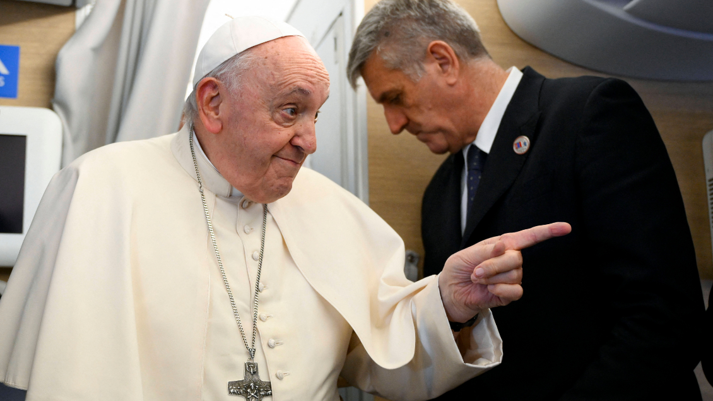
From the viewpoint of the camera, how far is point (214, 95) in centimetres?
162

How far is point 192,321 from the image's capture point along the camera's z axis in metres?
1.44

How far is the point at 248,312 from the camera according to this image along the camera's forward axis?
157cm

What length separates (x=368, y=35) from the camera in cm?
232

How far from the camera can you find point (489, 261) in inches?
55.1

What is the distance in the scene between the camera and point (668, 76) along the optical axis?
9.40ft

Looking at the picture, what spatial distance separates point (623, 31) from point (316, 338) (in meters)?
1.94

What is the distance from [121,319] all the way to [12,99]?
147cm

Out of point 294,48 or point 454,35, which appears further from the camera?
point 454,35

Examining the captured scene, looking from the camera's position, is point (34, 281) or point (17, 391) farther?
point (17, 391)

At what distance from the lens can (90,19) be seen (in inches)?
92.1

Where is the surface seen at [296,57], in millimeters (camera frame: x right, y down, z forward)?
(-163, -387, 1574)

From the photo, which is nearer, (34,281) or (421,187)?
(34,281)

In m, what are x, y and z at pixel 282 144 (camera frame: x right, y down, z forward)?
(-0.20, -0.15, 1.56)

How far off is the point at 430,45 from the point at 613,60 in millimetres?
1061

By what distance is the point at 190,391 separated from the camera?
1.39 m

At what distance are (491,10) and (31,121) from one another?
2.10 m

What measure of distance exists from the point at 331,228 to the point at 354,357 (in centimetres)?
40

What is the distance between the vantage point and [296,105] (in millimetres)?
1581

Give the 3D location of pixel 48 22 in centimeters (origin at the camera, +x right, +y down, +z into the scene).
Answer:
(-128, -74, 241)

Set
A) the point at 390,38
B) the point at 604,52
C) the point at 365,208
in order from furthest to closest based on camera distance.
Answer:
the point at 604,52, the point at 390,38, the point at 365,208

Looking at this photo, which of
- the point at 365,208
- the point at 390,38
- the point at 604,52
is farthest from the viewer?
the point at 604,52

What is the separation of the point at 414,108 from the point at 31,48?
158 cm
